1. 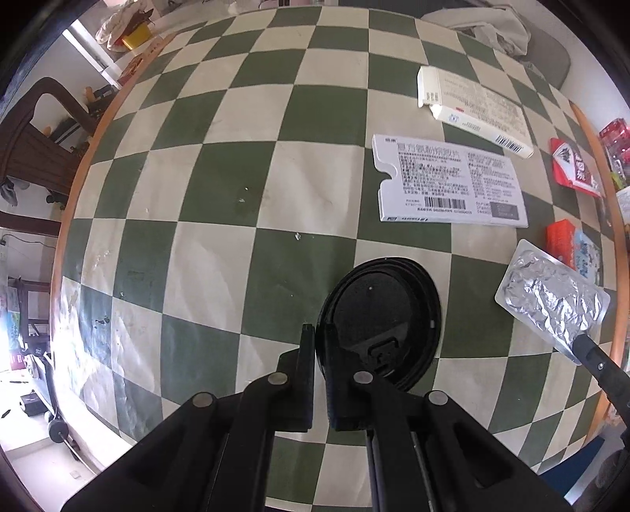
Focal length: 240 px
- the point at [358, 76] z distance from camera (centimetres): 22.2
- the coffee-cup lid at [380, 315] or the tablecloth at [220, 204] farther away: tablecloth
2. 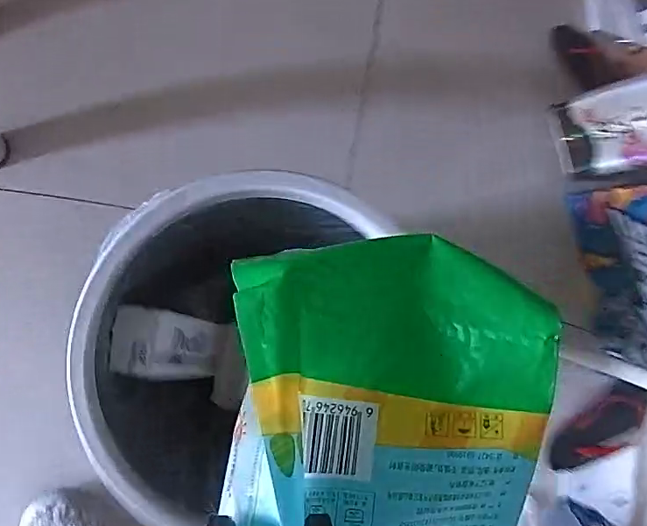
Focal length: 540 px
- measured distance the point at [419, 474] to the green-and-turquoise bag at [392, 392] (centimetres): 2.0
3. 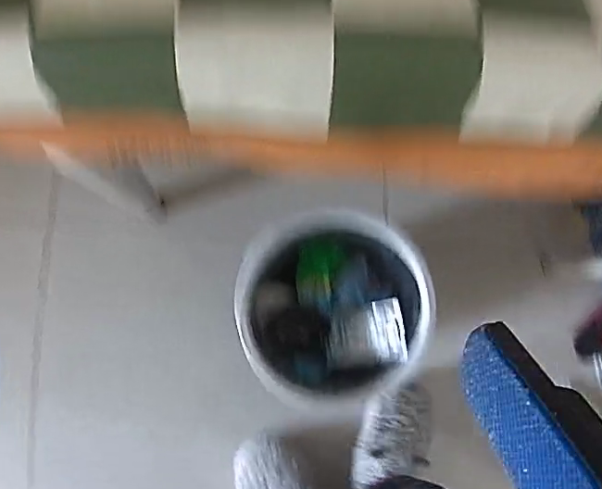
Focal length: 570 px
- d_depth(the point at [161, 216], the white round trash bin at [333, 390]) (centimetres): 25.7
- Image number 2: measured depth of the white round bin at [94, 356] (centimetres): 31.3
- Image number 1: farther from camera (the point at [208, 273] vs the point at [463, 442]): point at [208, 273]
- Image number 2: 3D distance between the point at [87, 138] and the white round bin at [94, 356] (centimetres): 35.5
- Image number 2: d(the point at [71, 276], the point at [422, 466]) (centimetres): 54.5
